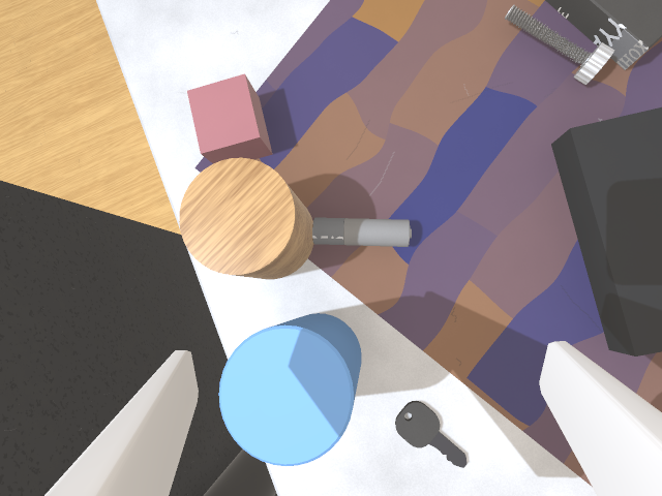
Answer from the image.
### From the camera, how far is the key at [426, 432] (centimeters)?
About 21.8 cm.

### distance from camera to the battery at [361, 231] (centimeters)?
About 22.1 cm.

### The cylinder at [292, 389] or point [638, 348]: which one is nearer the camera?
The cylinder at [292, 389].

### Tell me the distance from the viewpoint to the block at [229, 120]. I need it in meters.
About 0.220 m.

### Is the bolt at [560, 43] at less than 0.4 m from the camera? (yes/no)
Yes.

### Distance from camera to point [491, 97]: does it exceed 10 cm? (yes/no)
Yes.

